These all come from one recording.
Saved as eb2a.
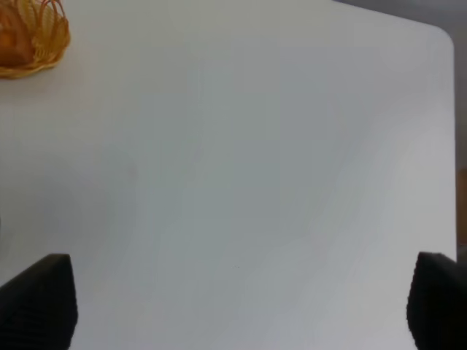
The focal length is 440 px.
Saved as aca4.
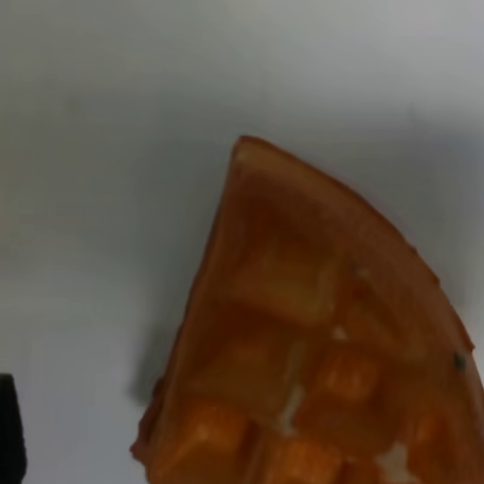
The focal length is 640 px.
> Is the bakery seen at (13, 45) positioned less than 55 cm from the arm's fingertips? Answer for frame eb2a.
Yep.
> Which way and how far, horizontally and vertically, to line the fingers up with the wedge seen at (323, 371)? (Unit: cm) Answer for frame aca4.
0.6 right / 0.3 up
